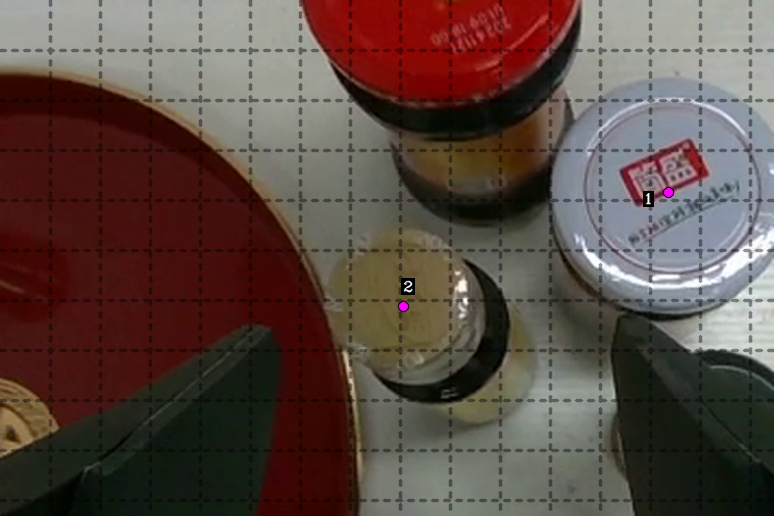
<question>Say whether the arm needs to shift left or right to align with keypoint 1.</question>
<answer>Right</answer>
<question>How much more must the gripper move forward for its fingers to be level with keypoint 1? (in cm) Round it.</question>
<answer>Approximately 7 cm</answer>
